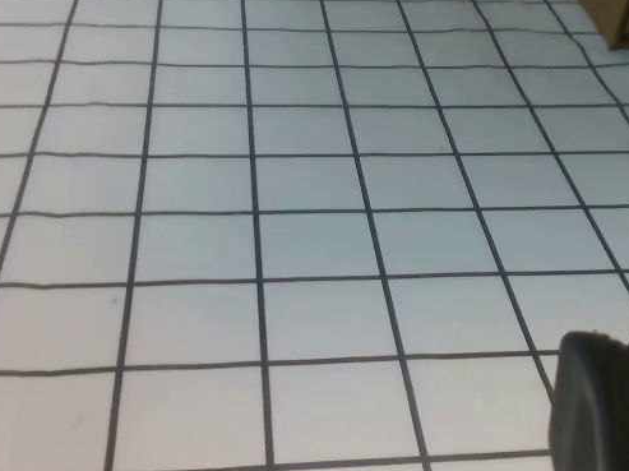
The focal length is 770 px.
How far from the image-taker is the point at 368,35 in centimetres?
44.4

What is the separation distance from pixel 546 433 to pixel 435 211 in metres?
0.11

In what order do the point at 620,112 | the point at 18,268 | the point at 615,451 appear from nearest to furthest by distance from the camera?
the point at 615,451
the point at 18,268
the point at 620,112

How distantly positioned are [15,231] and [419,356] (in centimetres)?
16.5

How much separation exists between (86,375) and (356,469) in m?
0.09

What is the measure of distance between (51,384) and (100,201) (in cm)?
9.4

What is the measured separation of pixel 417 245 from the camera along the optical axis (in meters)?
0.31

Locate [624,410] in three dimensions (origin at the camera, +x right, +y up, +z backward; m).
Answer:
(0.036, -0.020, -0.090)

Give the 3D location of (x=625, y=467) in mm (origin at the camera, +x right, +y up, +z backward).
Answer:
(31, -23, -78)

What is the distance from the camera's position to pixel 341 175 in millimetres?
346

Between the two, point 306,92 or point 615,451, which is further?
point 306,92

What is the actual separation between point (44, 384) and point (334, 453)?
9.7cm

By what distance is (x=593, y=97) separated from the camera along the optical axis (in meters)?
0.41

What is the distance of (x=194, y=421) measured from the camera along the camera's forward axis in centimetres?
24.8

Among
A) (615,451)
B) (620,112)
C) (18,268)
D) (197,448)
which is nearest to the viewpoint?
(615,451)

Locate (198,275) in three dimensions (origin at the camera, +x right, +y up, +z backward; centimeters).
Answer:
(-4.4, -1.5, -29.6)

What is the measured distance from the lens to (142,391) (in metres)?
0.26

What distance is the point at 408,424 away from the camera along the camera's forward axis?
0.25 meters

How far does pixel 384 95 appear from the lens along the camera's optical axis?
15.65 inches

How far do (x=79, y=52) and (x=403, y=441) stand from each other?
278mm

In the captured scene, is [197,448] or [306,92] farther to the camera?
[306,92]

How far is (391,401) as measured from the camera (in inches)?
10.13

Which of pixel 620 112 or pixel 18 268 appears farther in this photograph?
pixel 620 112
